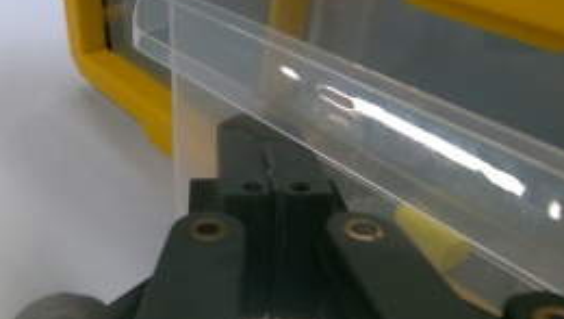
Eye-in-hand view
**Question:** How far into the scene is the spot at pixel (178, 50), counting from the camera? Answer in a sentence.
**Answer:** In this image, the depth of the spot at pixel (178, 50) is roughly 9.4 cm.

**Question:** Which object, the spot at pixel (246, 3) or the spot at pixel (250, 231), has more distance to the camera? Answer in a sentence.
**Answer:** Between the spot at pixel (246, 3) and the spot at pixel (250, 231), the more distant from the lens is the spot at pixel (246, 3).

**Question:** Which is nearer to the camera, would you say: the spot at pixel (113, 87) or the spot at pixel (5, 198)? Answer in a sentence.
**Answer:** For the spot at pixel (113, 87) versus the spot at pixel (5, 198), closer to the camera is the spot at pixel (5, 198).

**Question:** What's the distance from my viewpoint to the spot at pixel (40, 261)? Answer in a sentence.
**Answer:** The picture puts the spot at pixel (40, 261) at a depth of 16.6 cm.

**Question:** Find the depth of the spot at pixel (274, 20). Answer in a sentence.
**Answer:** Measured from the camera, the spot at pixel (274, 20) is 14.4 cm away.

